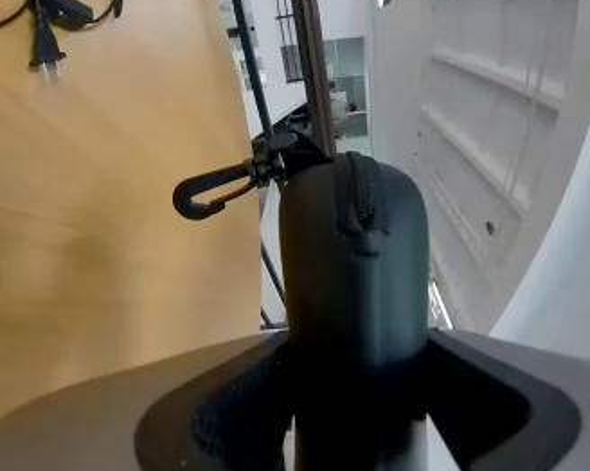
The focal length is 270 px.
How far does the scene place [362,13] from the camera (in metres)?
4.329

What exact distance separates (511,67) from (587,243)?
8.807 ft

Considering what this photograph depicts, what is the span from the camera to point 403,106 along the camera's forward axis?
5448 millimetres

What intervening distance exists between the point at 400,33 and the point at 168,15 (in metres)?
5.801

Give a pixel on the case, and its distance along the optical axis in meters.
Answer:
(349, 284), 0.071 meters

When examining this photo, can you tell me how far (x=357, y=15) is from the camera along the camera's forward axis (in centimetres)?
436.5

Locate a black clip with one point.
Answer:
(213, 187)

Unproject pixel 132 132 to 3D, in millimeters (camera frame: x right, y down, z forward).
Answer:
(-196, -115, 293)

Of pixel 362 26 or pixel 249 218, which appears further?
pixel 362 26

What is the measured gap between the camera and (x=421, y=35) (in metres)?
4.206

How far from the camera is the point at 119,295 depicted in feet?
0.865

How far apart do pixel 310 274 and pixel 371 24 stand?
625.0cm

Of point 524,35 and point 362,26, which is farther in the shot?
point 362,26

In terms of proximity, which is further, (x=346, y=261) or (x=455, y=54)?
(x=455, y=54)

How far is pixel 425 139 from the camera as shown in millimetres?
5241

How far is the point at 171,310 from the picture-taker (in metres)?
0.350

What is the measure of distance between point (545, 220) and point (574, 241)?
47.3 centimetres

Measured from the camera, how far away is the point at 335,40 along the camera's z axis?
4.810 metres

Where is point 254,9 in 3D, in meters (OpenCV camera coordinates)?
(-0.984, -4.328, 4.311)
